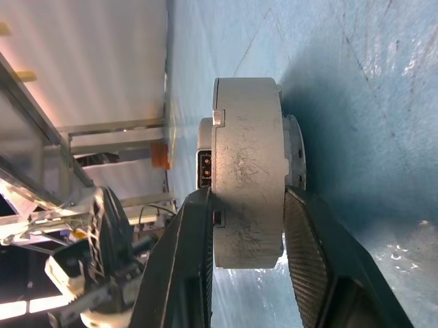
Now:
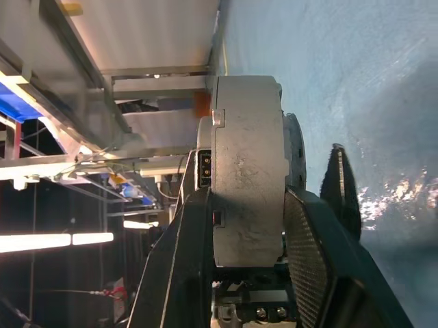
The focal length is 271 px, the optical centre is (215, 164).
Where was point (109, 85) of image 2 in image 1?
[66, 141]
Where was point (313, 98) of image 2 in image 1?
hidden
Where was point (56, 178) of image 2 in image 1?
[6, 240]
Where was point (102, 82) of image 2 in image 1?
[58, 139]
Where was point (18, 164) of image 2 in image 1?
out of view
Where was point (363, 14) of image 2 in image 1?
hidden
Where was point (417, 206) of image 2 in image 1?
hidden
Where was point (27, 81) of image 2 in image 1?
out of view
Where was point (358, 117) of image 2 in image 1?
hidden
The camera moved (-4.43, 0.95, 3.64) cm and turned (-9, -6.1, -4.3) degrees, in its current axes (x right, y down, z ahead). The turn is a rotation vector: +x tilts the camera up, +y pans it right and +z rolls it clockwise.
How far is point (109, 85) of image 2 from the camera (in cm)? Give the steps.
Same point in image 1: (66, 141)
Lens distortion: small
With the camera's turn undone = (66, 141) rotated by (9, 6.1, 4.3) degrees = (102, 90)
Shift in x = 102 − 109 = -7 px, too small to triangulate
Estimated depth ≈ 97.1 cm
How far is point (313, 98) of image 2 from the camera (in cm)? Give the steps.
Same point in image 1: hidden, so can't triangulate
Estimated depth ≈ 25.8 cm
